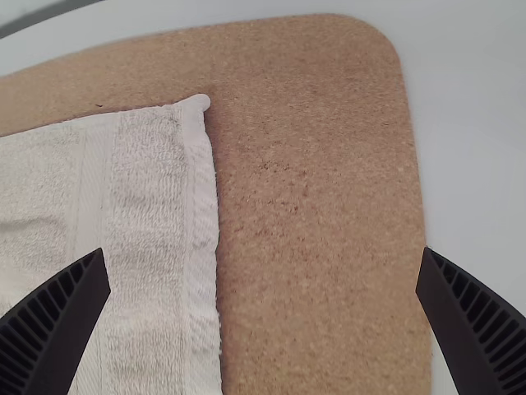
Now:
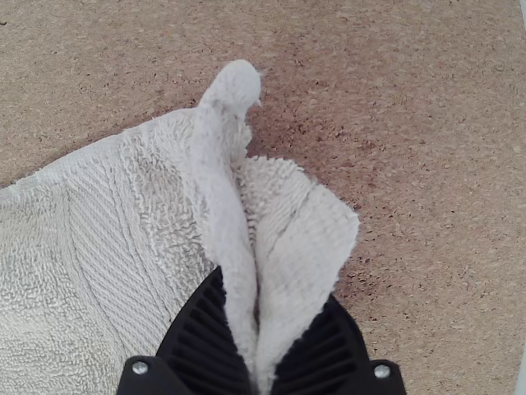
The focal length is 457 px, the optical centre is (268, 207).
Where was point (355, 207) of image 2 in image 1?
[295, 207]
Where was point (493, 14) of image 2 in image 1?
[386, 92]
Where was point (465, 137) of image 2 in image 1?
[363, 165]
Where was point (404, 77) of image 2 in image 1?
[325, 135]
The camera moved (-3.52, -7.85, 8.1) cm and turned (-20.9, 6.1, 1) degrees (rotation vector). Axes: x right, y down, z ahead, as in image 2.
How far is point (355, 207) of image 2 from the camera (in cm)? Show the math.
In image 1: (295, 207)
Lens distortion: small
Without the rotation = (295, 207) rotated by (20.9, -6.1, -1) degrees = (244, 32)
Parallax in y = 32 - 207 = -175 px
Pixels from centre = 32 - 207 = -175 px
Depth = (focal length * move down - pixels from centre * move ahead) / parallax = (457 * (-7.85) - (-175) * 8.1) / (-175) = (-3587.45 - (-1417.5)) / (-175) = -2169.95 / (-175) = 12.4 cm
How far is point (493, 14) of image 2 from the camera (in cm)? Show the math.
In image 1: (386, 92)
Lens distortion: too large to triangulate
Depth by eye ~ 11.6 cm
